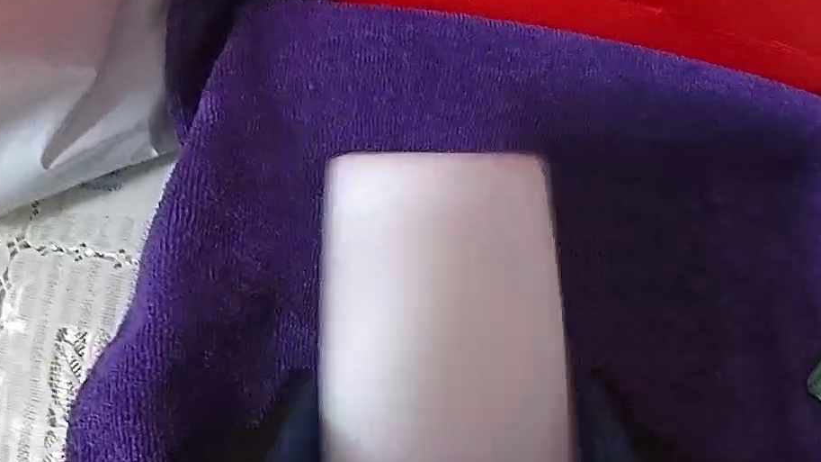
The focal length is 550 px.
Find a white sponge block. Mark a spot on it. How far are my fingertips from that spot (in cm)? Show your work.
Where the fingertips would meet: pixel (451, 386), depth ≈ 13.1 cm
White sponge block: pixel (443, 385), depth ≈ 9.9 cm
Ahead = object depth − fingertip depth = 9.9 − 13.1 = -3.2 cm
Right of the fingertips ≈ -0.1 cm
Down from the fingertips ≈ -0.9 cm
Total distance = √(ahead² + right² + down²) = √((-3.2)² + (-0.1)² + (-0.9)²) = 3.3 cm
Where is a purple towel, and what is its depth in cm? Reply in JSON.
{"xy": [723, 206], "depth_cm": 16.7}
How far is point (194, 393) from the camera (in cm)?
10.5
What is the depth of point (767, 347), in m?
0.153
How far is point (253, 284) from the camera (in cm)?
12.2
